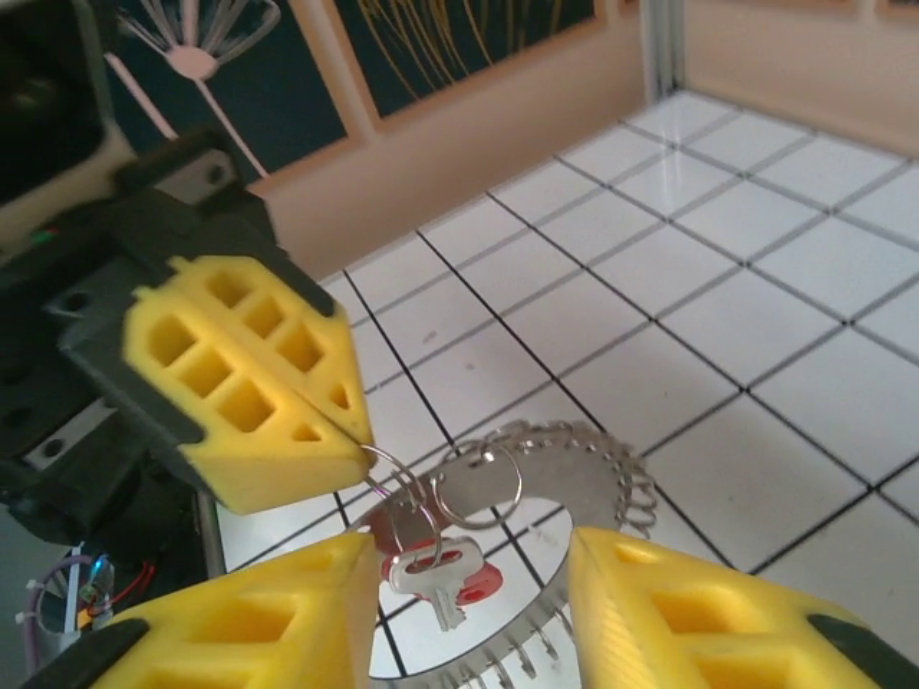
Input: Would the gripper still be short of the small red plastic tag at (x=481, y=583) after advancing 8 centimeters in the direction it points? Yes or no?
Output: No
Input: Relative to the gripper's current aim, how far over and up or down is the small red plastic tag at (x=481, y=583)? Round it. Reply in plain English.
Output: Jog 0 centimeters right and 6 centimeters down.
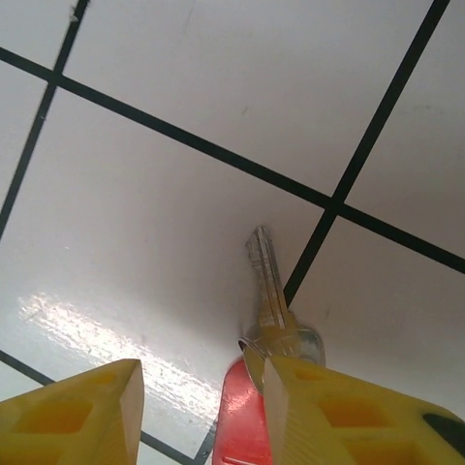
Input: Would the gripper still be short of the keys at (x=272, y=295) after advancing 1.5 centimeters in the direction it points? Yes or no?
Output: Yes
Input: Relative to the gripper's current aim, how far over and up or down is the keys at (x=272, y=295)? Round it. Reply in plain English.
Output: Jog 2 centimeters right and 0 centimeters up.
